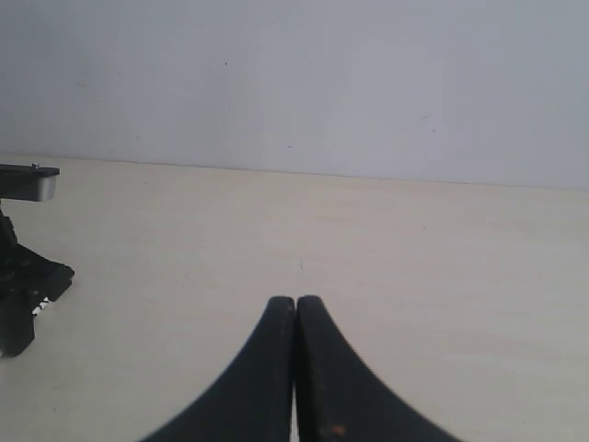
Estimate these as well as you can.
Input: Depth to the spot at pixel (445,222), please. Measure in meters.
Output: 0.548 meters
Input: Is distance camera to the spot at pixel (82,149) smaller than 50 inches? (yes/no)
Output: yes
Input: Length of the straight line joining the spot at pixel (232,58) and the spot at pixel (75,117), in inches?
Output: 10.5 inches
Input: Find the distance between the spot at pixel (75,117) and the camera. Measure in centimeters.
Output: 69.7 centimeters
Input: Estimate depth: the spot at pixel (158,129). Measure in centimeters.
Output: 68.3 centimeters
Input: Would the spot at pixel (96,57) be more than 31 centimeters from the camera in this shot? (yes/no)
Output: yes
